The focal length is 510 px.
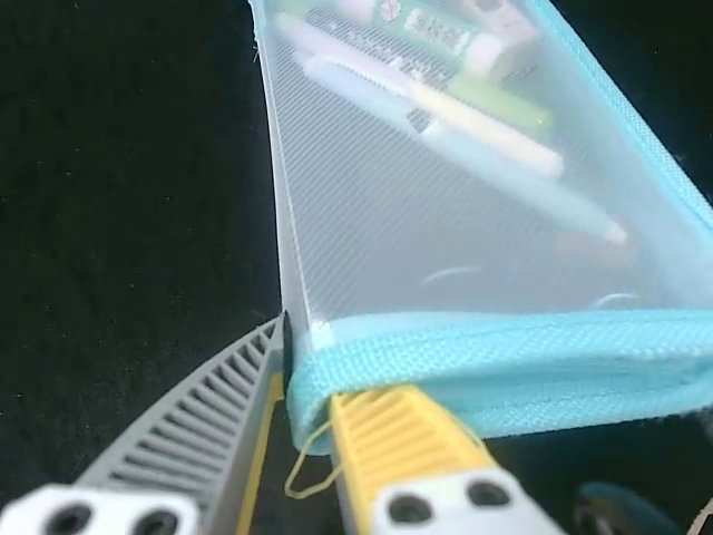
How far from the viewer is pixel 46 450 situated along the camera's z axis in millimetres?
258

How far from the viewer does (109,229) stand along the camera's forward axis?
254mm

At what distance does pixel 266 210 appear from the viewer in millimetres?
254

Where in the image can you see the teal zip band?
(468, 256)

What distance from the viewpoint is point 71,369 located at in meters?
0.257

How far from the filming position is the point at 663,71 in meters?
0.258

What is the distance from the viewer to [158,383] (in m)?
0.256

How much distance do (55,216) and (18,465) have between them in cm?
12.8

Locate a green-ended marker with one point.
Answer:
(504,101)

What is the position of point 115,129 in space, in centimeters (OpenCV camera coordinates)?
(-11.3, -6.5, 25.2)

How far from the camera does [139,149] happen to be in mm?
252

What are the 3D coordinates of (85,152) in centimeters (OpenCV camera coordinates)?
(-12.8, -5.4, 25.2)

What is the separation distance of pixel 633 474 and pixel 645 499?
0.014 m

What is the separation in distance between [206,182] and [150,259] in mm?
47

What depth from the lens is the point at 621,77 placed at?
260 mm

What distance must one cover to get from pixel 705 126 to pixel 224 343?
0.267m
